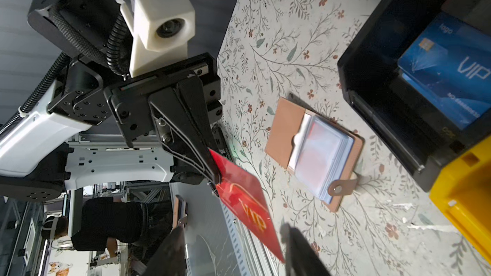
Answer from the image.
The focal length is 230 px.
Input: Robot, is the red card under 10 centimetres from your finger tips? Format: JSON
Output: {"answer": true}
